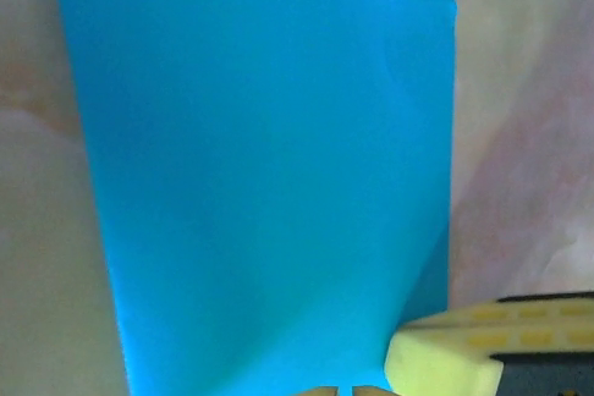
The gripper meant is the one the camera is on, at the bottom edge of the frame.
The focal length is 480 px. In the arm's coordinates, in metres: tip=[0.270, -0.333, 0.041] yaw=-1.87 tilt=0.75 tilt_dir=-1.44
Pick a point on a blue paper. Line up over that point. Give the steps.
Blue paper: pixel (264, 108)
Going straight down, the gripper lands at: (274, 334)
Error right in the image ≈ -0.002 m
Error up in the image ≈ 0.053 m
Image right, in the arm's axes = (cos(yaw), sin(yaw)) = (cos(-1.87), sin(-1.87)) = (-0.295, -0.956)
Image up, in the arm's axes = (-sin(yaw), cos(yaw)) = (0.956, -0.295)
Move = error right × image right + error up × image up = -0.002 × (-0.295, -0.956) + 0.053 × (0.956, -0.295) = (0.051, -0.014) m
Target = tip + move = (0.270, -0.333) + (0.051, -0.014) = (0.321, -0.347) m
Length of the move = √(0.051² + (-0.014)²) = 0.053 m
Lined up before moving (within 0.02 m)? 0.053 ≥ 0.02, so no
